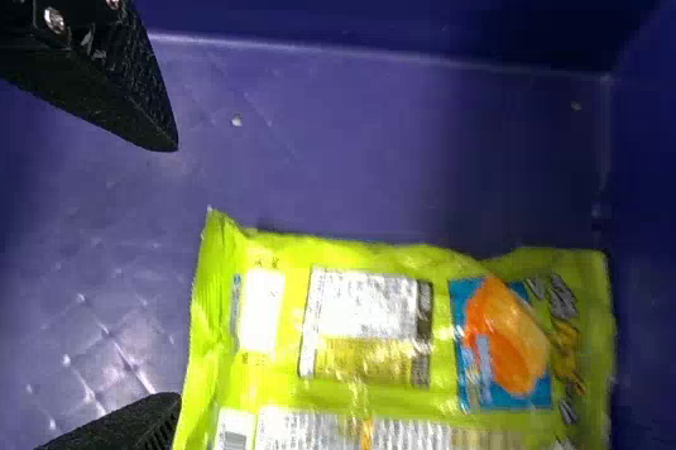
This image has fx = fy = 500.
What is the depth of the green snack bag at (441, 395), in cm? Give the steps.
Actual size ≈ 23.2 cm
Edges: (187, 371), (609, 412)
Size in the image = √((609 − 187)² + (412 − 371)²) = 424 px
Depth = focal length × actual size ÷ size in the image = 500 × 23.2 ÷ 424 = 27.4 cm
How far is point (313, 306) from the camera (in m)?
0.259
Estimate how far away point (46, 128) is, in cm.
32.6
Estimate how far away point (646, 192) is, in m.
0.276
